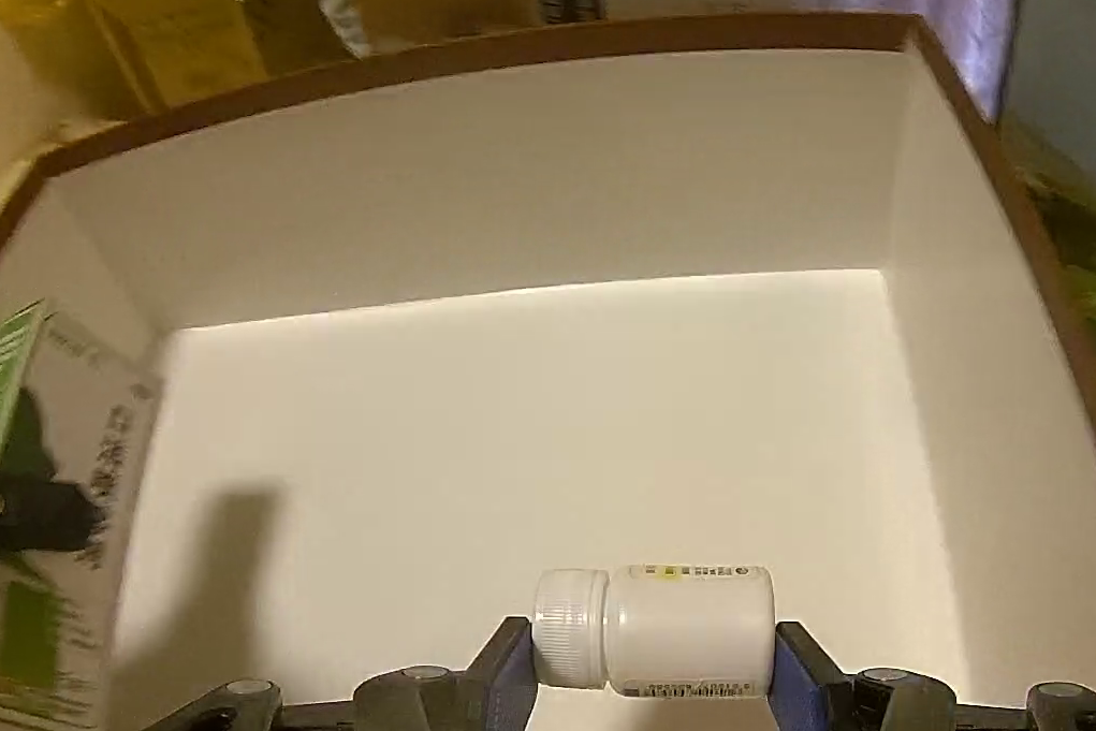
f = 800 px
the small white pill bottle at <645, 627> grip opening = 2 centimetres.
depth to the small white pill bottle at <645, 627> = 13 centimetres.
